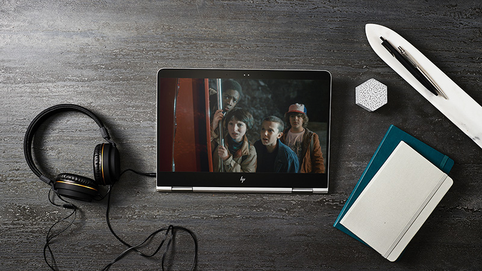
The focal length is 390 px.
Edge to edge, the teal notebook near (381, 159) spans 0.14 meters.
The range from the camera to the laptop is 0.69 meters.
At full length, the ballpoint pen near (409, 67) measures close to 0.15 meters.
